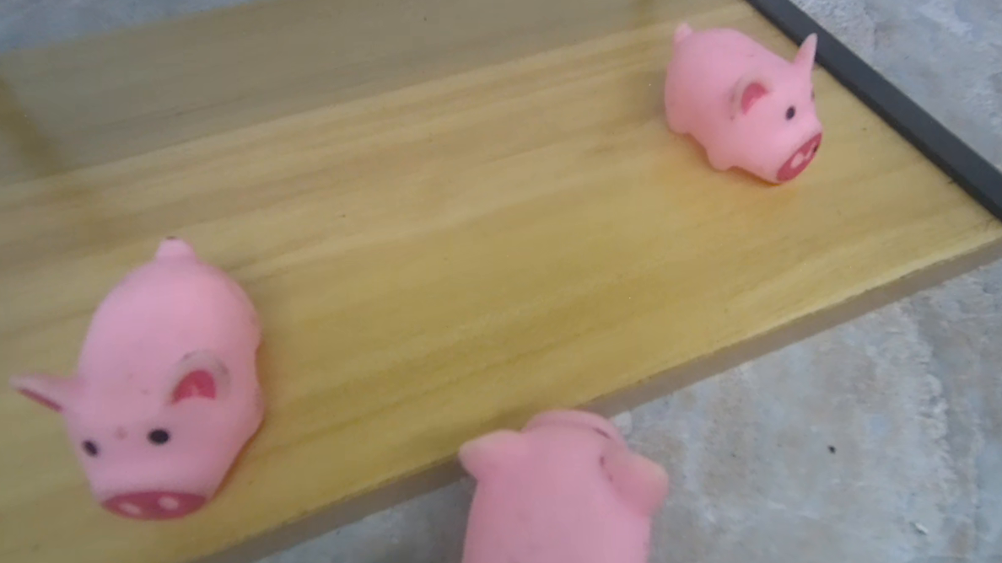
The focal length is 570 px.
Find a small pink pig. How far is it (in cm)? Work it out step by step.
Location: (158, 404)
Edge pixels: (94, 313), (231, 463)
Size in pixels = √((231 - 94)² + (463 - 313)²) = 203 px
True size ≈ 3.7 cm
Depth = focal length × true size / size in pixels = 570 × 3.7 / 203 = 10.4 cm
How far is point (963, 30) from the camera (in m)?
0.227
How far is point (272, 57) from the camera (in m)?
0.201
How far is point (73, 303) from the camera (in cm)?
14.2
